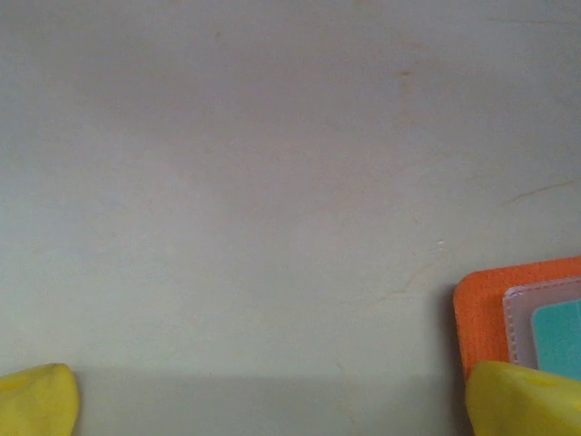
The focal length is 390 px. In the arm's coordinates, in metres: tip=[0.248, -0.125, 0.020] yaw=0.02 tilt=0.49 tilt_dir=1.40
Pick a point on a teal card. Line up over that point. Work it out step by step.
Teal card: pixel (555, 322)
Spot straight below the gripper: (267, 374)
Gap right in the picture ≈ 0.072 m
Gap up in the picture ≈ 0.013 m
Picture right, in the arm's axes = (cos(yaw), sin(yaw)) = (cos(0.02), sin(0.02)) = (1.000, 0.020)
Picture up, in the arm's axes = (-sin(yaw), cos(yaw)) = (-0.020, 1.000)
Move = gap right * picture right + gap up * picture up = 0.072 * (1.000, 0.020) + 0.013 * (-0.020, 1.000) = (0.072, 0.014) m
Goal = tip + move = (0.248, -0.125) + (0.072, 0.014) = (0.320, -0.111) m
Length of the move = sqrt(0.072^2 + 0.014^2) = 0.073 m
Already lined up (within 0.02 m)? 0.073 >= 0.02, so no
